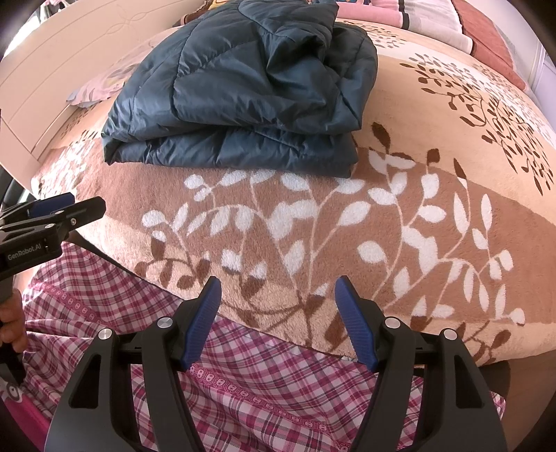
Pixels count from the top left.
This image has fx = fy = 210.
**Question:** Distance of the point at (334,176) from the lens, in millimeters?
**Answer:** 158 millimeters

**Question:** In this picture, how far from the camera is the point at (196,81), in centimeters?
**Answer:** 12.4 centimeters

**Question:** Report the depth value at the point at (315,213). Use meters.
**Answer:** 0.162 meters

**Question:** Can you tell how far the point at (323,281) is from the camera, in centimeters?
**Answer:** 14.2 centimeters

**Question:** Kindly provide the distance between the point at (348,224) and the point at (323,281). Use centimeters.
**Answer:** 4.6 centimeters

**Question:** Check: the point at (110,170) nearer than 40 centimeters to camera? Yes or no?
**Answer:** Yes

